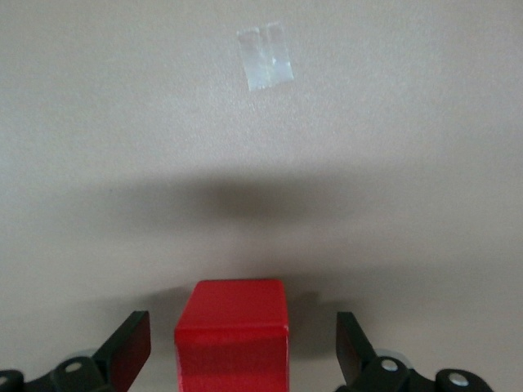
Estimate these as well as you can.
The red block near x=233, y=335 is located 0.03 m from the end effector's fingertips.
